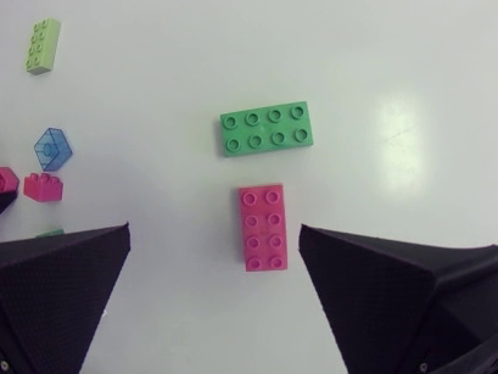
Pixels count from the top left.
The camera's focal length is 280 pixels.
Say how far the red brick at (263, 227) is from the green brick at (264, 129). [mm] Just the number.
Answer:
68
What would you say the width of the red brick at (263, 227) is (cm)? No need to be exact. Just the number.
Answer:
3
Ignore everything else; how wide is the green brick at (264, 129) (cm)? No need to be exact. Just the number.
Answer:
3
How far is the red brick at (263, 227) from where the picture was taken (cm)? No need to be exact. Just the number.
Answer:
19
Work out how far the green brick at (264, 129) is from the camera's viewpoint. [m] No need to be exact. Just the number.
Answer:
0.19
